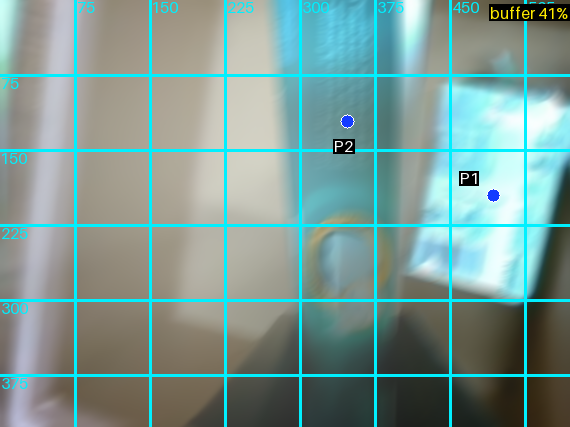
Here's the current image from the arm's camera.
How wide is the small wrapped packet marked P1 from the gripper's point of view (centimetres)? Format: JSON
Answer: {"result_cm": 5.3}
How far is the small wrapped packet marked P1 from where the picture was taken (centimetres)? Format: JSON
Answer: {"result_cm": 19.9}
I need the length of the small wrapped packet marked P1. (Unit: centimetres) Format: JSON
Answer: {"result_cm": 8.4}
